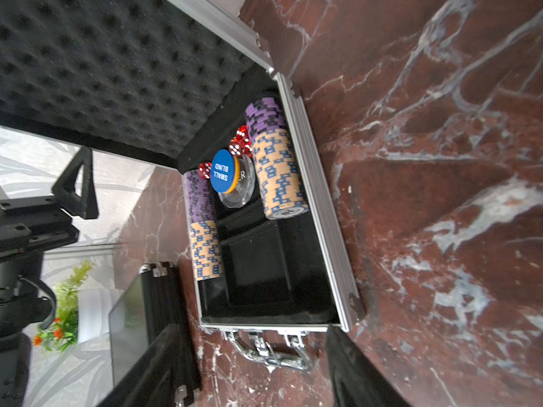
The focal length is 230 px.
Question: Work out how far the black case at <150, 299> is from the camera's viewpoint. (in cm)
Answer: 35.0 cm

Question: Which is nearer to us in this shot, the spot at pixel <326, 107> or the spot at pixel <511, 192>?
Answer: the spot at pixel <511, 192>

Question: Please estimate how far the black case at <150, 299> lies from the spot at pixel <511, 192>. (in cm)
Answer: 41.6 cm

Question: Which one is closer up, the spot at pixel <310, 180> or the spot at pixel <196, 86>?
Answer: the spot at pixel <310, 180>

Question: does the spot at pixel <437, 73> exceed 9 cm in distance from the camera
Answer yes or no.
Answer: yes

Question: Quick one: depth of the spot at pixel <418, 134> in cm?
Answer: 16.6 cm

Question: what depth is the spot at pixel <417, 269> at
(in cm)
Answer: 16.4 cm

